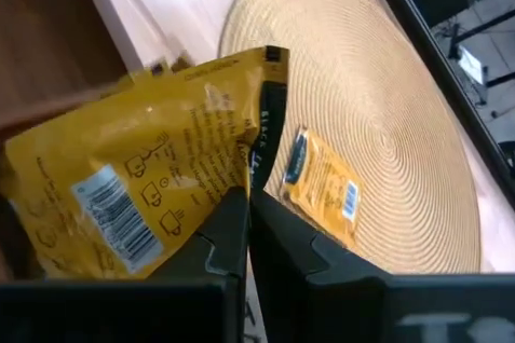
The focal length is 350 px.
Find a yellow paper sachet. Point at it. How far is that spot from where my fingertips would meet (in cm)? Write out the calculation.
Where the fingertips would meet: pixel (253, 208), depth ≈ 10.9 cm
Yellow paper sachet: pixel (121, 172), depth ≈ 10.7 cm
Ahead = object depth − fingertip depth = 10.7 − 10.9 = -0.2 cm
Right of the fingertips ≈ -4.0 cm
Down from the fingertips ≈ -1.1 cm
Distance = √(ahead² + right² + down²) = √((-0.2)² + (-4.0)² + (-1.1)²) = 4.2 cm
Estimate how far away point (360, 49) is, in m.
0.355
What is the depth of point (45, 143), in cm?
10.7
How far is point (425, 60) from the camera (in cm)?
44.8
